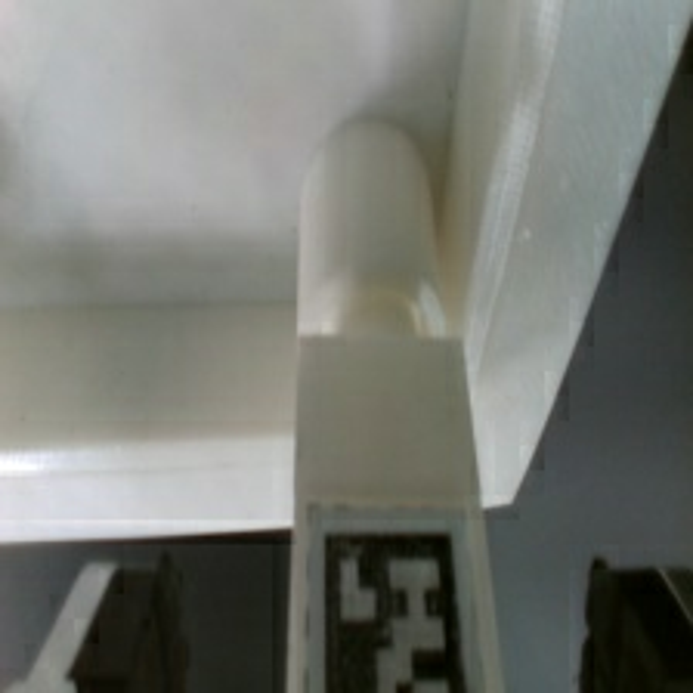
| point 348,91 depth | 10.7 cm. |
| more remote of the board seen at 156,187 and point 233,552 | Point 233,552. |
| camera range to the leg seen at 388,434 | 8.2 cm. |
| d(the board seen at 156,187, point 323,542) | 7.0 cm. |
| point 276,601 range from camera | 23.2 cm. |
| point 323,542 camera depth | 7.5 cm. |
